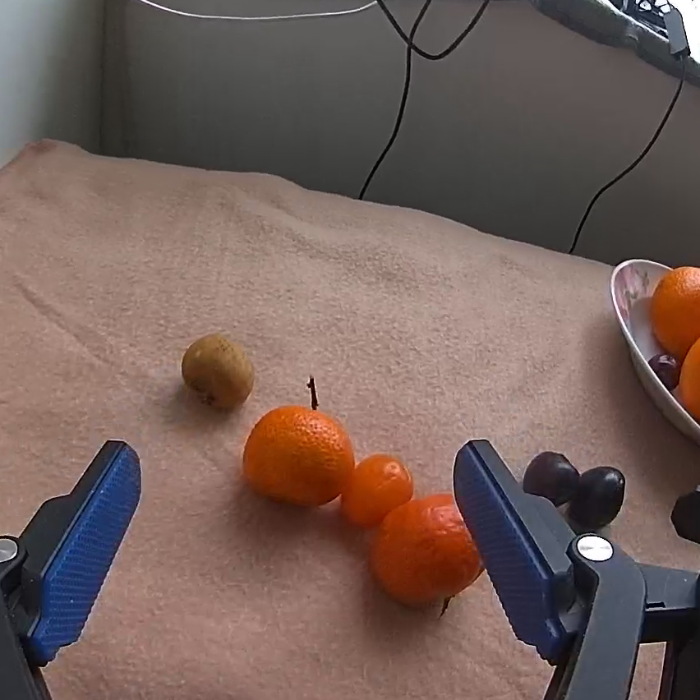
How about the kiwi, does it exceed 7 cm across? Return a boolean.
false
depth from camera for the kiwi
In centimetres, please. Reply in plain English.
Approximately 18.4 cm.
